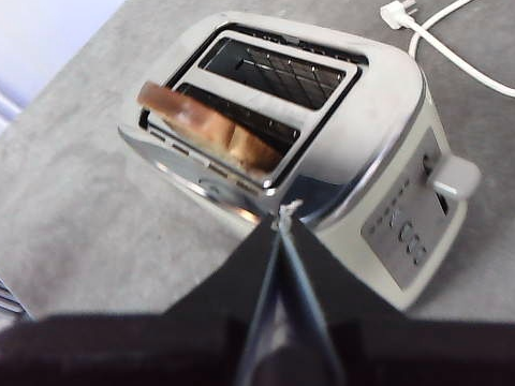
The depth of the button seen at (x=453, y=178) is 29 cm.
From the image, the width of the button seen at (x=453, y=178) is estimated at 3 cm.
Looking through the camera, the toaster seen at (x=365, y=133) is about 28 cm away.
